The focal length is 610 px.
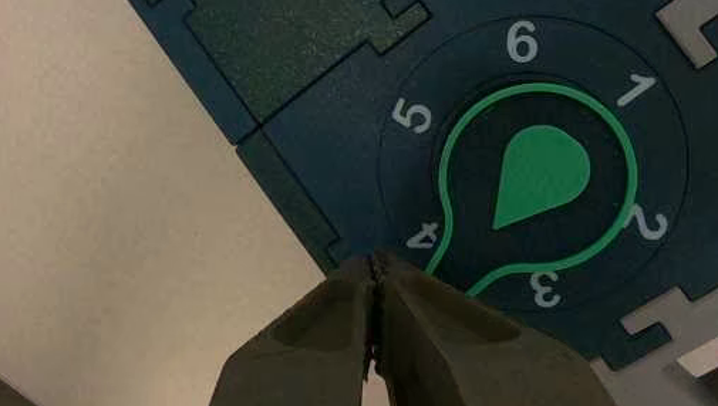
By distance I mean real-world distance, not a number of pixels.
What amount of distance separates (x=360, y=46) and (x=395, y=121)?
2.1 cm

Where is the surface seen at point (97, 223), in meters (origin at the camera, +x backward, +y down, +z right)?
(-0.278, 0.010, -0.122)

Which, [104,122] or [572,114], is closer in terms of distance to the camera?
[572,114]

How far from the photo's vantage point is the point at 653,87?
0.142m

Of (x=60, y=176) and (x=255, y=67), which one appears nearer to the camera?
(x=255, y=67)

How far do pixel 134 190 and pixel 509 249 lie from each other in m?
0.186

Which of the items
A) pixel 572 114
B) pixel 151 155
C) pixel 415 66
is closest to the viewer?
pixel 572 114

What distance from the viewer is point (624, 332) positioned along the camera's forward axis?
0.153 m

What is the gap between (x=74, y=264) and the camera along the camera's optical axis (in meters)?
0.285

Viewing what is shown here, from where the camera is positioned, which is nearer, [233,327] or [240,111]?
[240,111]

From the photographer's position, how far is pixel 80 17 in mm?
261

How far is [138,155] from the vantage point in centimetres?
26.8

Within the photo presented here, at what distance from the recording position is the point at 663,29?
13.9 cm

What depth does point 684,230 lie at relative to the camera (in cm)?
14.6

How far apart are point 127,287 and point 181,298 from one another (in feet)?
0.091

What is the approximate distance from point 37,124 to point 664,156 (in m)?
0.259

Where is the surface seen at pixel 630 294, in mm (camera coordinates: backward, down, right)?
(-151, 22, 66)

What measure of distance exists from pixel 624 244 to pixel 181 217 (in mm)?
187

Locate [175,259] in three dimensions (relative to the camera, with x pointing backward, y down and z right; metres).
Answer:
(-0.273, 0.025, -0.083)

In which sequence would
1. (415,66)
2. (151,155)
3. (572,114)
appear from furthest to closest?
(151,155) → (415,66) → (572,114)

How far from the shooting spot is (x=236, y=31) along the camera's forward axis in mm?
159

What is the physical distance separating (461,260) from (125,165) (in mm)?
178

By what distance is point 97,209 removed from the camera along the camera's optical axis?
277 mm
